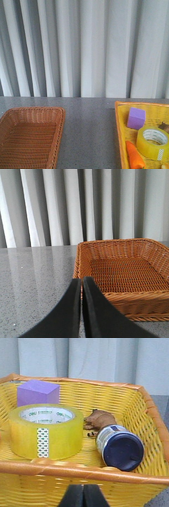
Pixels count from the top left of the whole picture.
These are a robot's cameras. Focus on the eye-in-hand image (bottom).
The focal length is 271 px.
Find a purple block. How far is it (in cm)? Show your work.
Pixel: (37, 393)
Endpoints: (17, 394), (59, 390)
Size in the image = sqrt((59 - 17)^2 + (394 - 390)^2) = 42 px
Real size: about 8.0 cm
Depth = focal length * real size / size in the image = 271 * 8.0 / 42 = 51.6 cm
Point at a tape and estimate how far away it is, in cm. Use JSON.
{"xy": [46, 430], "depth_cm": 35.3}
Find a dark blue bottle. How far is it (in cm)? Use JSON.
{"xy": [120, 450], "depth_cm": 31.3}
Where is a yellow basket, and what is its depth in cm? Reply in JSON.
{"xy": [140, 401], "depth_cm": 50.1}
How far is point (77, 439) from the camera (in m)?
0.390
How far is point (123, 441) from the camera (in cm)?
31.1
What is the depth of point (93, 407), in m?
0.570
